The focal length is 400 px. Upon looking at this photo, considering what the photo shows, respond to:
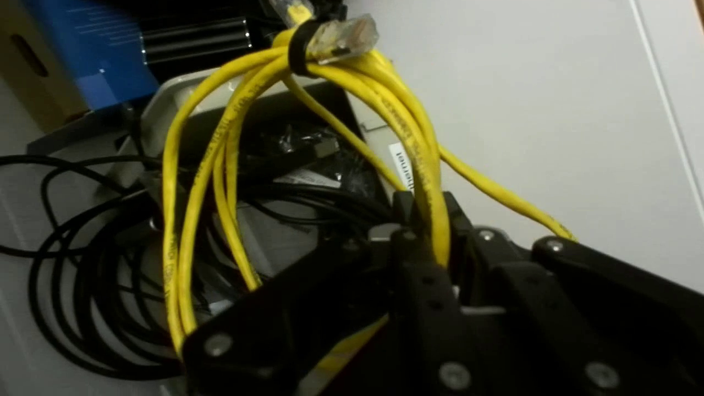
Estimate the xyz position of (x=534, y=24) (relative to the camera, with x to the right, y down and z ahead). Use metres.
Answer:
(0.113, -0.109, 0.252)

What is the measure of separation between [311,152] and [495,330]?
8.12 inches

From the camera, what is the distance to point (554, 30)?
247 mm

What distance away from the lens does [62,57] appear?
1.064 ft

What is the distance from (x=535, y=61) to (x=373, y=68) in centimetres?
17.1

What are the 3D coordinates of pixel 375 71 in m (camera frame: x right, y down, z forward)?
(0.007, -0.043, 0.135)

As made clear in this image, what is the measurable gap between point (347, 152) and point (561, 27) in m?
0.15

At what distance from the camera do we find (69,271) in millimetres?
349

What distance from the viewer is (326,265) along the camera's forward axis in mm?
111

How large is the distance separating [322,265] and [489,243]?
0.166 ft

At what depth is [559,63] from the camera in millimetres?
251

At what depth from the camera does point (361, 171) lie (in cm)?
28.5

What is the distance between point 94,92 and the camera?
326 mm

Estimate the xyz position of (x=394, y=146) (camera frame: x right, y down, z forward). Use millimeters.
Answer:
(26, -35, 265)

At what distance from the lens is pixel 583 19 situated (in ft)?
0.77

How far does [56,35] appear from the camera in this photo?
32.2 cm
